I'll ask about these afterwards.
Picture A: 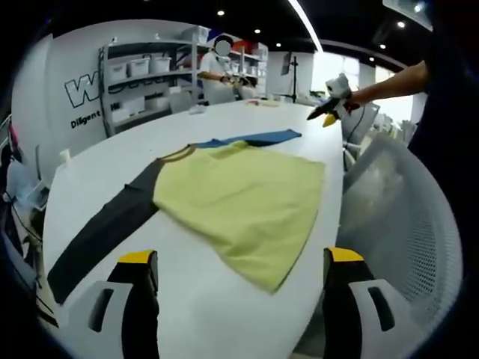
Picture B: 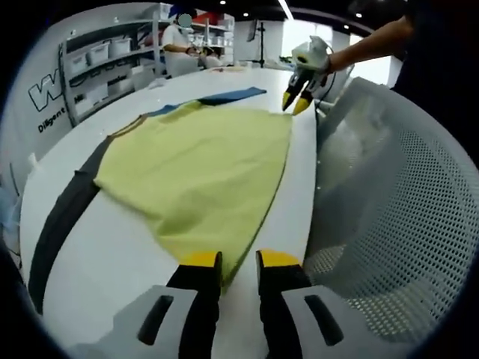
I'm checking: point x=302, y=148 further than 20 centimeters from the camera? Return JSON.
{"estimate": true}

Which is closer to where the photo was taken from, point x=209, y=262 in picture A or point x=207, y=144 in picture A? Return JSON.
{"estimate": "point x=209, y=262 in picture A"}

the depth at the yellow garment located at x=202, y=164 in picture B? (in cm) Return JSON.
{"estimate_cm": 21.4}

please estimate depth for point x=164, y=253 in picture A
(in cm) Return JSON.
{"estimate_cm": 18.8}

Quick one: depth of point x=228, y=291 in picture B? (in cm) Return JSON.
{"estimate_cm": 10.6}

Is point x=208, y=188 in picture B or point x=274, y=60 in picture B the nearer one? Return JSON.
{"estimate": "point x=208, y=188 in picture B"}

